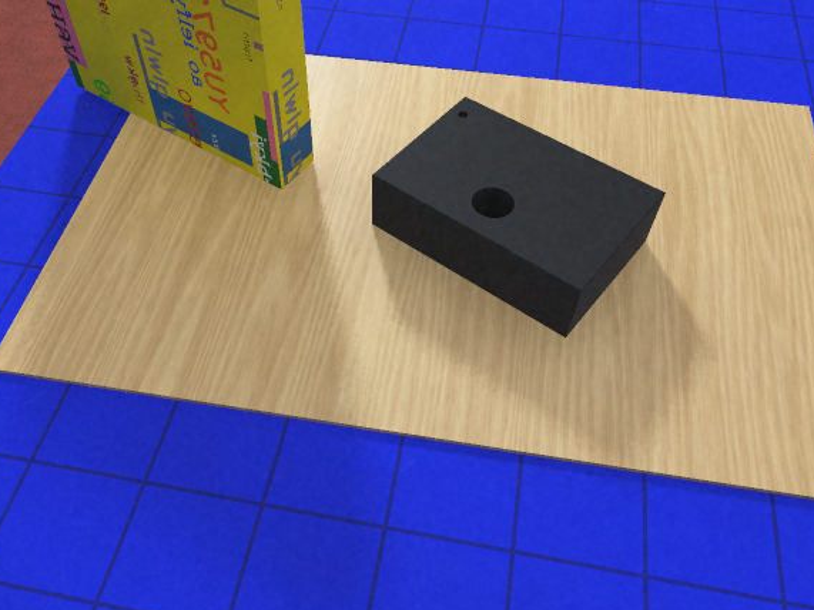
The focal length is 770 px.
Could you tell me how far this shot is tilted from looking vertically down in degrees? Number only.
38
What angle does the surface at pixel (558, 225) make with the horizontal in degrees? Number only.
0
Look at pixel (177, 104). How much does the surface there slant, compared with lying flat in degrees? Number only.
90
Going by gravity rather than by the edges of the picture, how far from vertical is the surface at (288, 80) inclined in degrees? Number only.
0
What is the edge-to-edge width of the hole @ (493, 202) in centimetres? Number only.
2.1
